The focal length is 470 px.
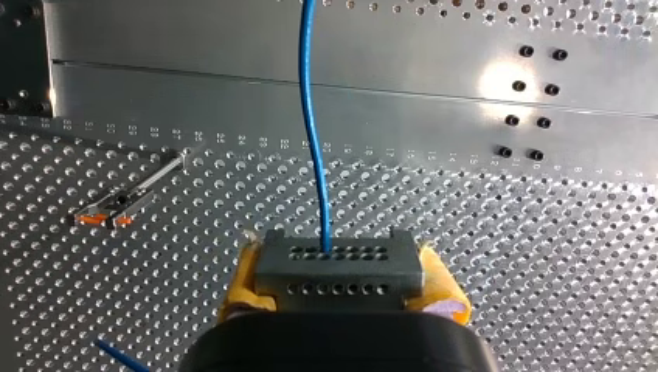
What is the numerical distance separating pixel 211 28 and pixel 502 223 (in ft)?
1.074

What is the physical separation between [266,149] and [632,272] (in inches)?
15.39

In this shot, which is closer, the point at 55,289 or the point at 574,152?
the point at 574,152

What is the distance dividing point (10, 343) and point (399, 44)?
0.506 metres

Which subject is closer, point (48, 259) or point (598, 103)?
point (598, 103)

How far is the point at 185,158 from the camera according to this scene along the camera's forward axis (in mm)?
438

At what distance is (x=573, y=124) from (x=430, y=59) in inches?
5.78

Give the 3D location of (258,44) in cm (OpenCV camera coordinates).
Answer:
(-6.3, -13.5, 40.7)

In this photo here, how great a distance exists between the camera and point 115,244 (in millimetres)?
466

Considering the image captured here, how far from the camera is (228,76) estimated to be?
418mm

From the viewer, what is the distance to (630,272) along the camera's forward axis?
0.480 metres

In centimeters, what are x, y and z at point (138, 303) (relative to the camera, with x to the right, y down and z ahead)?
(-20.2, 10.9, 49.2)

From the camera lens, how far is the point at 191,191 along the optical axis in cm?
45.1

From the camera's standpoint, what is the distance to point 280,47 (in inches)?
16.05

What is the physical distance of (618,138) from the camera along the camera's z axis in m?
0.435

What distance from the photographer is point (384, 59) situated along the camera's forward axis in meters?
0.411

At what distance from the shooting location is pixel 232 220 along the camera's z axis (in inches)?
18.06

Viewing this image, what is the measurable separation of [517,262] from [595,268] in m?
0.080

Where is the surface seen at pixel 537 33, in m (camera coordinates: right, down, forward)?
(0.178, -0.143, 0.405)

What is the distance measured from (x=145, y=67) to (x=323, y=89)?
15.9 cm

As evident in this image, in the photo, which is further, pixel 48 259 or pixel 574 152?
pixel 48 259
